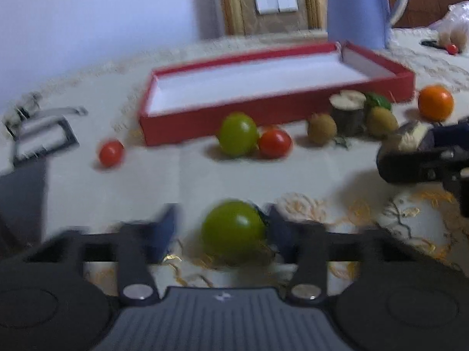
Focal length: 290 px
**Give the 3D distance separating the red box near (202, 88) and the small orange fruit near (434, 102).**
30.3 cm.

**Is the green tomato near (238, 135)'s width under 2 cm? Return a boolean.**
False

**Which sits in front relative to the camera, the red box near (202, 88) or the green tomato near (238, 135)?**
The green tomato.

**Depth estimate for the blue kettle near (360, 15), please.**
50.1 cm.

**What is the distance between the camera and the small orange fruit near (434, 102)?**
22.9 cm.

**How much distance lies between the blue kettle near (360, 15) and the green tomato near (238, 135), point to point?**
46.0 cm.

